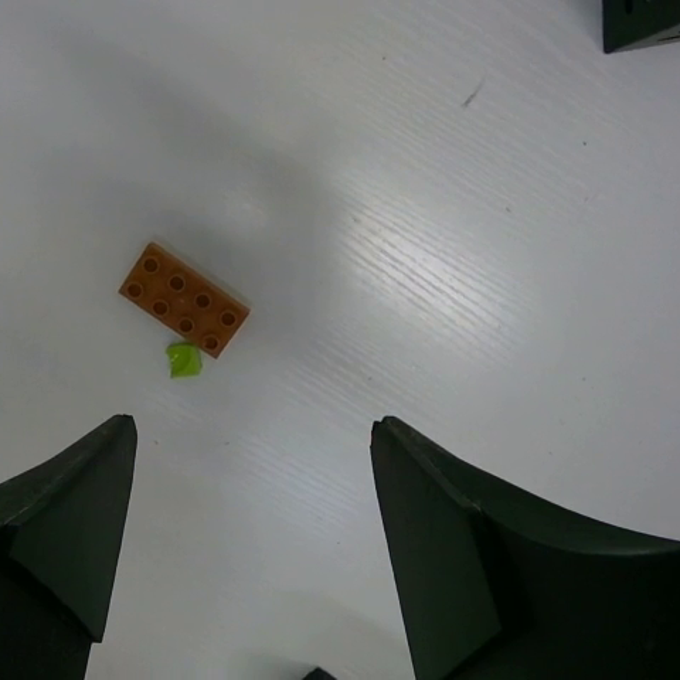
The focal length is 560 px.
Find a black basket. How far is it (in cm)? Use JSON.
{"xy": [653, 21], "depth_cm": 22.6}
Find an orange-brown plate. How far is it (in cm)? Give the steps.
Pixel: (184, 298)
Edges: (134, 265), (234, 335)
Span in the image = √((234 - 134)² + (335 - 265)²) = 122 px
Physical span ≈ 6.3 cm
Distance = focal length · physical span / span in the image = 560 · 6.3 / 122 = 28.9 cm
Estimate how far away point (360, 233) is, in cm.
28.7
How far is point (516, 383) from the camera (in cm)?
30.5
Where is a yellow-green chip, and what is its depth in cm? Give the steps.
Pixel: (183, 360)
Edges: (184, 342), (184, 377)
Span in the image = 377 - 342 = 35 px
Physical span ≈ 1.9 cm
Distance = focal length · physical span / span in the image = 560 · 1.9 / 35 = 30.4 cm
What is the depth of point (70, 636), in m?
0.097
